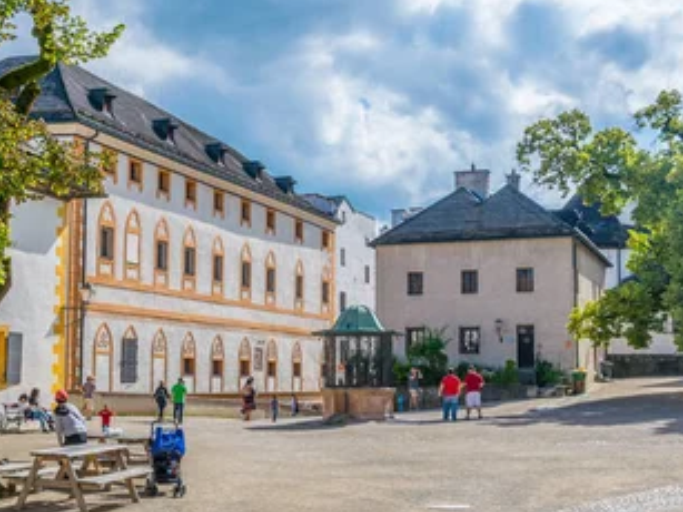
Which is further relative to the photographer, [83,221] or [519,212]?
[519,212]

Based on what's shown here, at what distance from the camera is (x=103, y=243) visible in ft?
112

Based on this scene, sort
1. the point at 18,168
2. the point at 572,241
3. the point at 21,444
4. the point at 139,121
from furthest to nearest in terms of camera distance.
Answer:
the point at 572,241
the point at 139,121
the point at 21,444
the point at 18,168

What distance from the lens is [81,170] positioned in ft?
43.4

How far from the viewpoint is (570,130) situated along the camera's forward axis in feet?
130

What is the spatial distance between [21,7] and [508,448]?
42.0 ft

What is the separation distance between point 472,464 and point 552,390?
2512 cm

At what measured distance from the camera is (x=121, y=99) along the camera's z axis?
130ft

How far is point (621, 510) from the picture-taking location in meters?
11.9

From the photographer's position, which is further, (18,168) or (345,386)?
(345,386)

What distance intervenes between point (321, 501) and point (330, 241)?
1576 inches

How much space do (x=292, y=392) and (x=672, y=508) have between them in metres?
35.9

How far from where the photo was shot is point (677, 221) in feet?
109

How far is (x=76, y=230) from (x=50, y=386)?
18.0 feet

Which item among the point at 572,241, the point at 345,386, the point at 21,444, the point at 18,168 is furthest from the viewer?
the point at 572,241

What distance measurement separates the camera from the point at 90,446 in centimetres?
1365

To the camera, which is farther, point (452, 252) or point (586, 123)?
point (452, 252)

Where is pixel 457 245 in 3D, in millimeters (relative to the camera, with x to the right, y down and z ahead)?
(5780, -486, 50508)

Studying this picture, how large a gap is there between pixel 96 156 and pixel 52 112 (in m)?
20.7

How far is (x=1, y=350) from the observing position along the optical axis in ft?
92.4

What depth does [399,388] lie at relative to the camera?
3664cm

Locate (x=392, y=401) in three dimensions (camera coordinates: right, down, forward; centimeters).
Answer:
(158, 455, 3114)

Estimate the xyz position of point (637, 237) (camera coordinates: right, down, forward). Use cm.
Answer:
(1070, -67, 3675)
